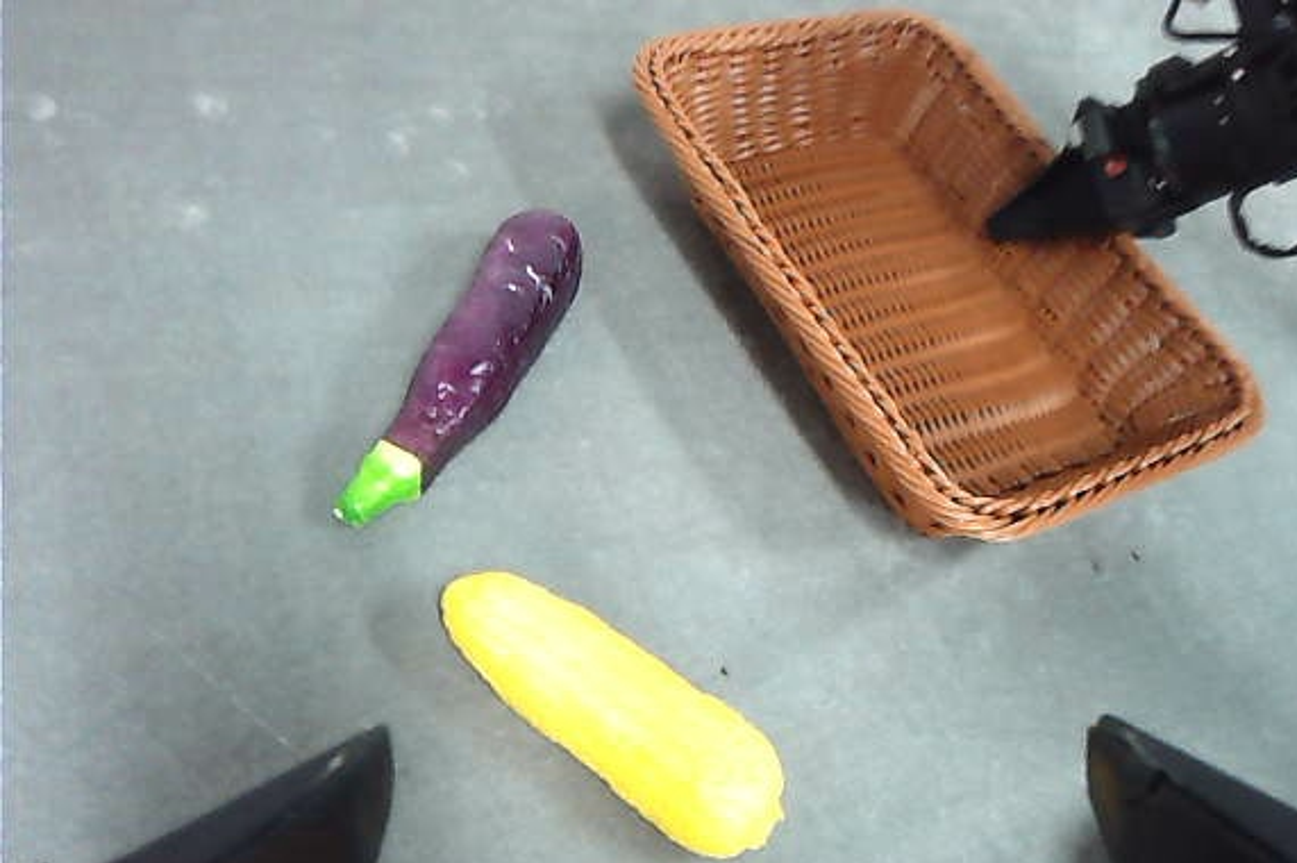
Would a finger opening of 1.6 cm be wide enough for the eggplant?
No
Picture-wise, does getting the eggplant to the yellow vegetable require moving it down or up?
down
